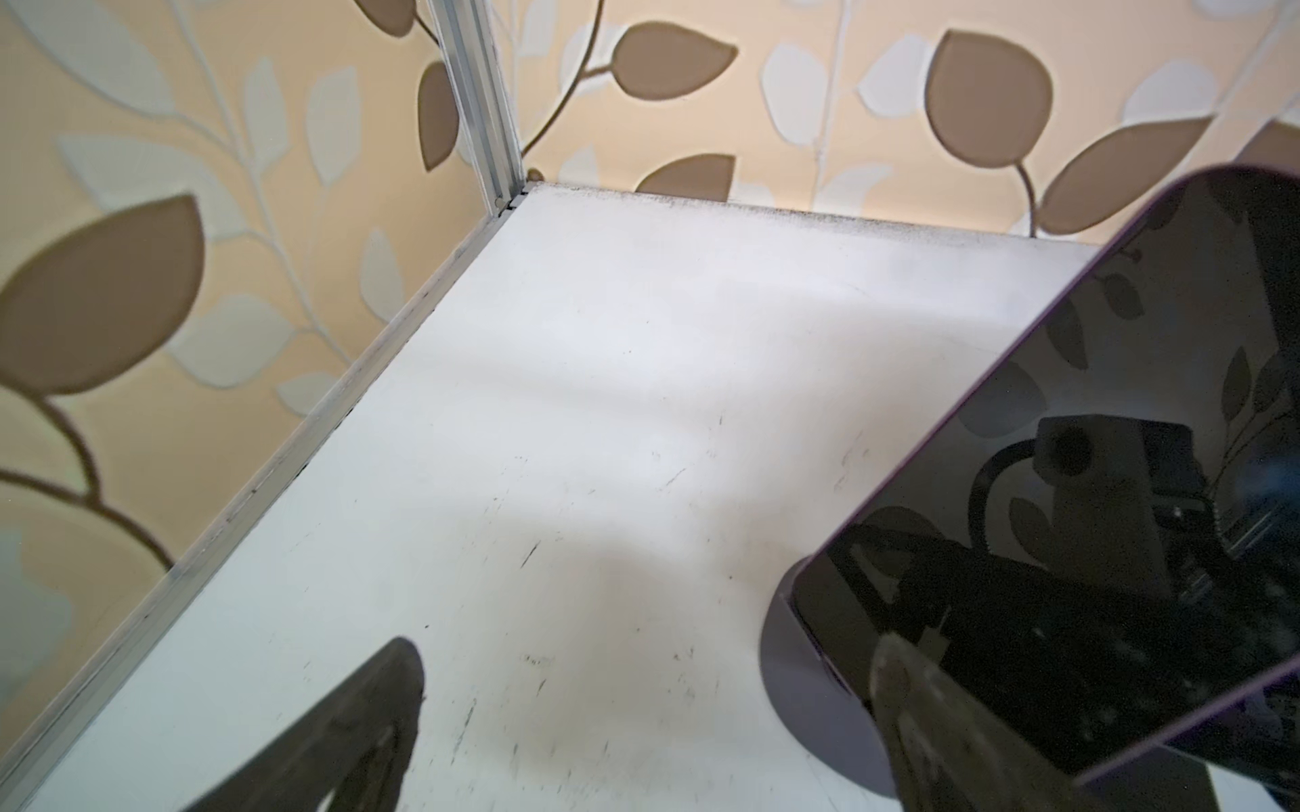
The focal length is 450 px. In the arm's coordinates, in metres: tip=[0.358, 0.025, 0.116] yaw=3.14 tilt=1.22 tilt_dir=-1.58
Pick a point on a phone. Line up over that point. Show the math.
Phone: pixel (1076, 543)
Where the gripper would land: (647, 746)
Gap right in the image ≈ 0.099 m
Gap up in the image ≈ 0.020 m
Image right, in the arm's axes = (cos(yaw), sin(yaw)) = (cos(3.14), sin(3.14)) = (-1.000, 0.002)
Image up, in the arm's axes = (-sin(yaw), cos(yaw)) = (-0.002, -1.000)
Move = gap right · image right + gap up · image up = 0.099 · (-1.000, 0.002) + 0.020 · (-0.002, -1.000) = (-0.099, -0.020) m
Goal = tip + move = (0.358, 0.025) + (-0.099, -0.020) = (0.259, 0.005) m
Length of the move = √((-0.099)² + (-0.020)²) = 0.101 m
Lined up to begin with (within 0.02 m)? 0.101 ≥ 0.02, so no
